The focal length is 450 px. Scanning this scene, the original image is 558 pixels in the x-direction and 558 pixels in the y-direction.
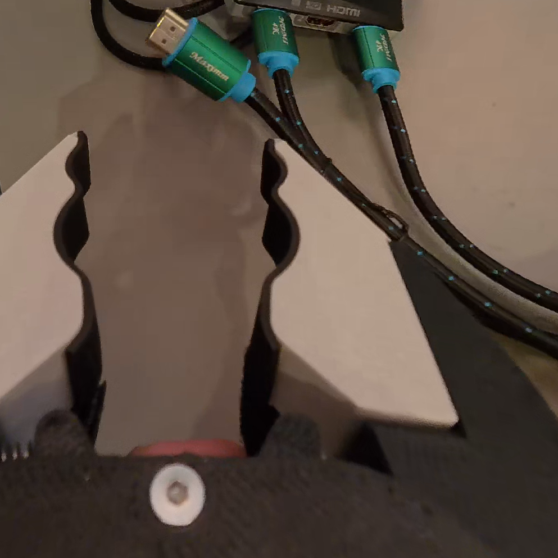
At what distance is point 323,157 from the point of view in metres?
0.21

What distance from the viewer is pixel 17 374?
6.3 centimetres

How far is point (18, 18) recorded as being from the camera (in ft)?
0.84

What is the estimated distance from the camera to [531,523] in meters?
0.07

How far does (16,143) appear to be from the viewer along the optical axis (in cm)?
23.4

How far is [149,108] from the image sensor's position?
0.770 ft

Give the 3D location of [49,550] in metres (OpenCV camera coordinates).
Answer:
(-0.024, 0.027, 0.048)

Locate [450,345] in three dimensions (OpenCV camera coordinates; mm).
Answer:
(25, 9, 83)

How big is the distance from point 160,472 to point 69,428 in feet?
0.04

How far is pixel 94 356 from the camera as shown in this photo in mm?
74

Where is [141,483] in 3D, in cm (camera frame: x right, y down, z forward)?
(-1.6, 2.2, 5.4)

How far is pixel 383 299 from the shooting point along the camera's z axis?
87 mm

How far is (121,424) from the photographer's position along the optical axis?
20.0 cm
